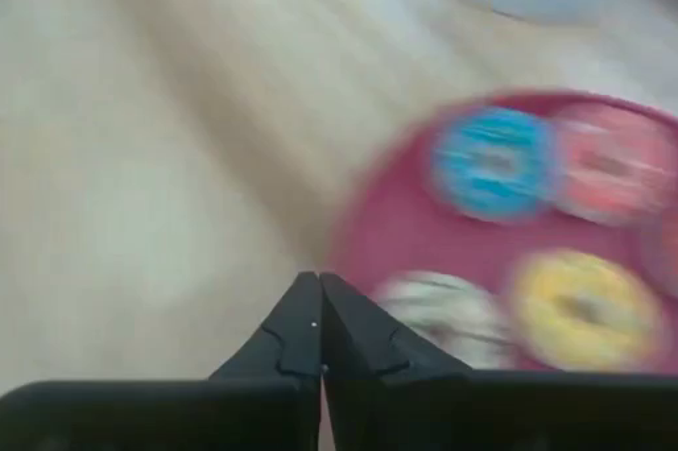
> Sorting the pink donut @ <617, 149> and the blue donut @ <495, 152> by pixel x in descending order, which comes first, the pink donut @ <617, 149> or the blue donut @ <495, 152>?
The pink donut.
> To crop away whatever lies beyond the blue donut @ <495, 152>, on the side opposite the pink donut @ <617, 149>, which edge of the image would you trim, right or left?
Left.
